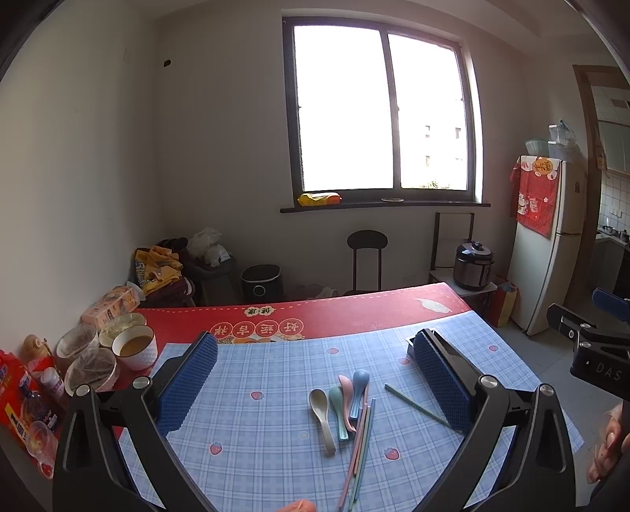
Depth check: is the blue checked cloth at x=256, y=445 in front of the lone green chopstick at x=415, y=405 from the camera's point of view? Yes
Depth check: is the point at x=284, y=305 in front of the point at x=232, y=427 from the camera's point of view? No
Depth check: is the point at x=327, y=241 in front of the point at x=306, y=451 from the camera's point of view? No
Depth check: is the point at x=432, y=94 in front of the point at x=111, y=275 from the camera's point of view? No
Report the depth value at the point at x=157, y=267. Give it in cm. Roughly 100.3 centimeters
